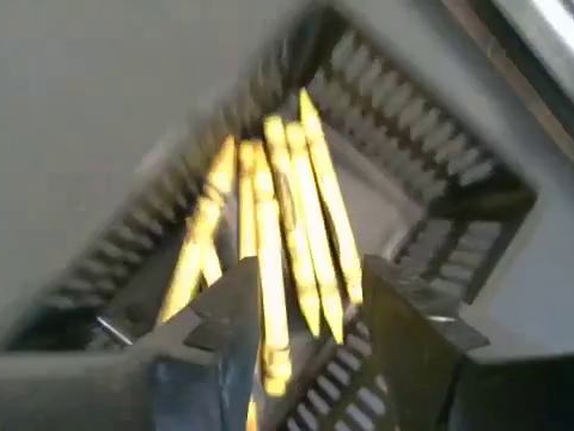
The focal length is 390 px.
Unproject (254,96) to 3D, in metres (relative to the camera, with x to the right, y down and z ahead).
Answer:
(-0.012, -0.042, 0.136)

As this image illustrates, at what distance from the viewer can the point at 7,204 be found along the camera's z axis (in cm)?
14.8

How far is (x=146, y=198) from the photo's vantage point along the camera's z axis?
11.8 centimetres

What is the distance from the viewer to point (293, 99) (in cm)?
16.8

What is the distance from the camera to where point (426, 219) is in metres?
0.177

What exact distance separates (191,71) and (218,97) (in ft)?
0.202

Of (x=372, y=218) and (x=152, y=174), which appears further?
(x=372, y=218)

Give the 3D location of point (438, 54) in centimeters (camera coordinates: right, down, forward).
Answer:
(7.6, -8.1, 19.6)

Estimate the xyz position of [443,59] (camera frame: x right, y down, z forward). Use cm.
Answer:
(7.8, -7.9, 19.6)

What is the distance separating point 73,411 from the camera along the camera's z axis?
1.27 inches

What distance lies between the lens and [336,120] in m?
0.171

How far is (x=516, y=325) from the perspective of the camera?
19.3cm

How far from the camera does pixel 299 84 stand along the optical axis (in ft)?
0.539

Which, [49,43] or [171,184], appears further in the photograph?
[49,43]

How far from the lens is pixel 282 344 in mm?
155

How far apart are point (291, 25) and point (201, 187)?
0.065m

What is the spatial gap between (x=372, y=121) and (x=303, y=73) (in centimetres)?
3.5

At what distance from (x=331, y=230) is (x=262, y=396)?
74mm

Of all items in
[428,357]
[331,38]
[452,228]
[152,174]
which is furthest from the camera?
[452,228]

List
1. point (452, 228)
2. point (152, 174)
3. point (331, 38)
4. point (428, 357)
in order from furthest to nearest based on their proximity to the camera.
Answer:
point (452, 228) → point (331, 38) → point (152, 174) → point (428, 357)

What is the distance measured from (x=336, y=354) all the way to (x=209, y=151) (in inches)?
3.78

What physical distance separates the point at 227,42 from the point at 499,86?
0.139 m

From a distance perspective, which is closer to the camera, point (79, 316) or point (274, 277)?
point (79, 316)
